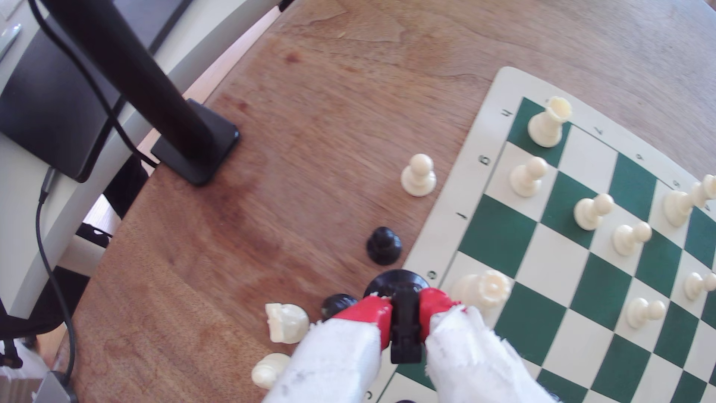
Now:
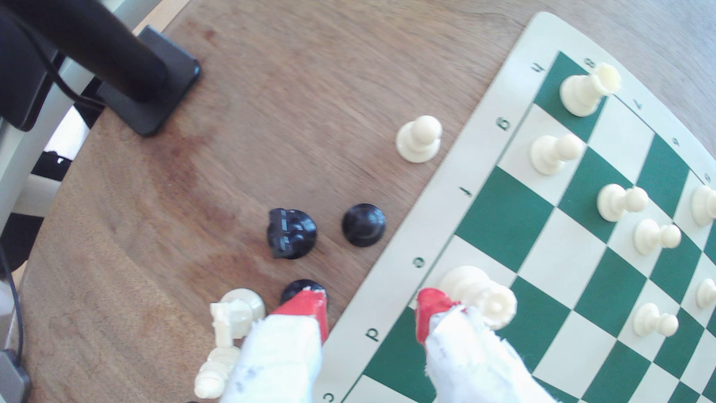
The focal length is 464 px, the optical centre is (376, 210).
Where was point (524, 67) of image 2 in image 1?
[495, 113]
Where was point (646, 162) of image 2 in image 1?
[614, 178]
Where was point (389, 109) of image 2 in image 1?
[393, 157]
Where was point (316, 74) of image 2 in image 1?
[336, 133]
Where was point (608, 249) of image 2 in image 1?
[591, 254]
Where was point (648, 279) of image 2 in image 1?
[633, 277]
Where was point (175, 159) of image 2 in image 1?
[224, 204]
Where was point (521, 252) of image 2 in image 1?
[515, 261]
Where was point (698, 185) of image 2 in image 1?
[667, 191]
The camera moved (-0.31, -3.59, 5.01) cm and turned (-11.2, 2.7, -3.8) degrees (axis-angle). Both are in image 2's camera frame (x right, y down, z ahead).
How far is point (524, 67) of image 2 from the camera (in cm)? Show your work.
Same point in image 1: (495, 113)
Lens distortion: too large to triangulate
Depth ≈ 20.6 cm
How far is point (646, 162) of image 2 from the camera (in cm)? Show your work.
Same point in image 1: (614, 178)
Lens distortion: too large to triangulate
Depth ≈ 20.8 cm
